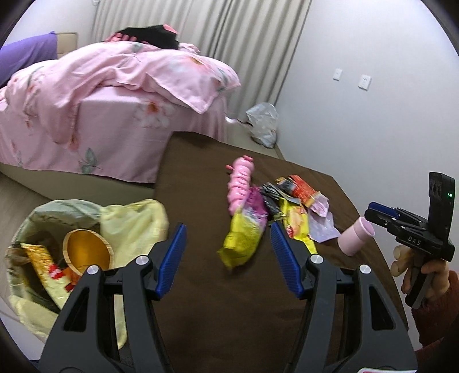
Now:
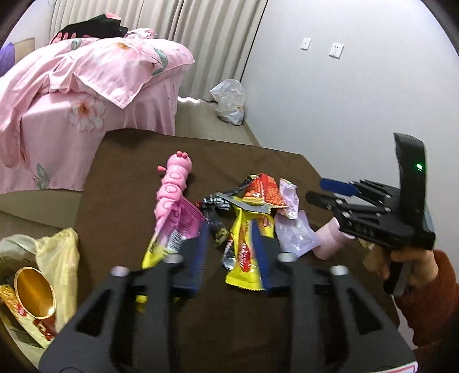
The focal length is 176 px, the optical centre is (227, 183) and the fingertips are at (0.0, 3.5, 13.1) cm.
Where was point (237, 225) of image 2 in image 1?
[284, 211]
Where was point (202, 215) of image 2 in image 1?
[264, 203]
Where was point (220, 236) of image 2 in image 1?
[279, 217]
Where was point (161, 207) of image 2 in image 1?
[236, 193]
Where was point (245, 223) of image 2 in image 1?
[287, 210]
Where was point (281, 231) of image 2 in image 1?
[311, 220]
